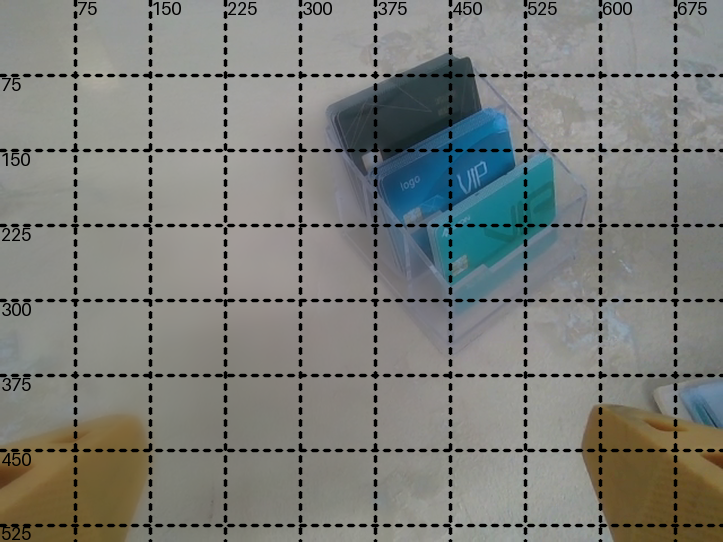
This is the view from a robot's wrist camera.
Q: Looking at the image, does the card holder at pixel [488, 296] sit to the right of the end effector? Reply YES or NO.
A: YES
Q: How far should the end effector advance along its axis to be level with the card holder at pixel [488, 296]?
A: 139 mm
